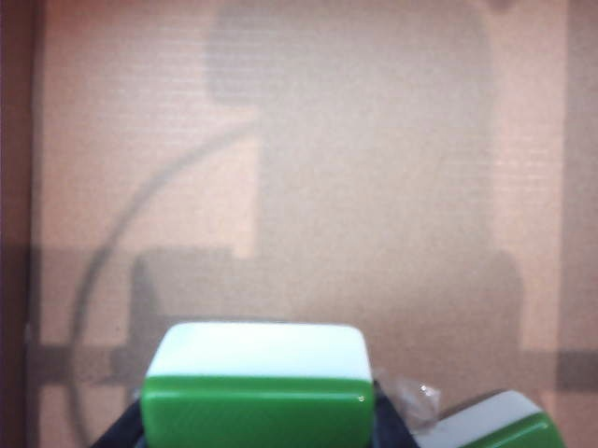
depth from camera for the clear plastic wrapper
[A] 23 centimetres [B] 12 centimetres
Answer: [B] 12 centimetres
